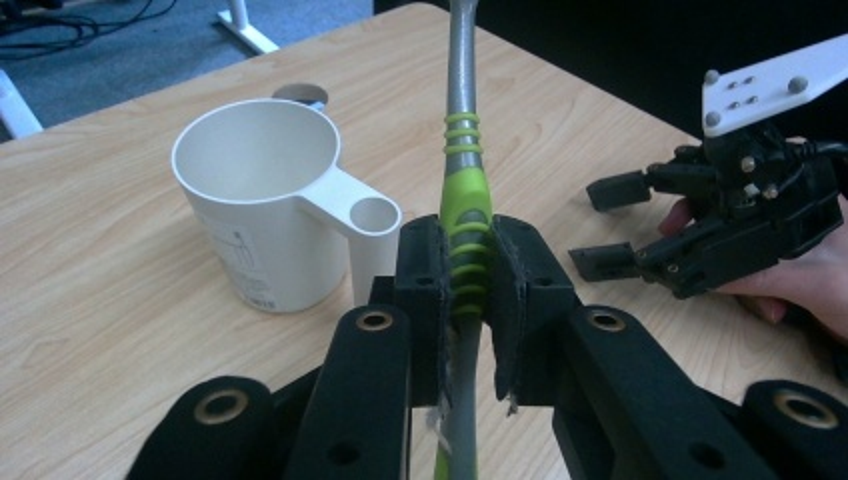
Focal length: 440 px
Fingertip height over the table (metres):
0.14
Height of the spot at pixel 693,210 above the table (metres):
0.04
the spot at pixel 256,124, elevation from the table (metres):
0.09
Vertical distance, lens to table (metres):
0.23
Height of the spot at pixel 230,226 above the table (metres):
0.08
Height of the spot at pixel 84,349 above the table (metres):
0.00
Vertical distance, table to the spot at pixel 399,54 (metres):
0.00
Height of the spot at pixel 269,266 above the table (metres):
0.05
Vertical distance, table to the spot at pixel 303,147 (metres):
0.08
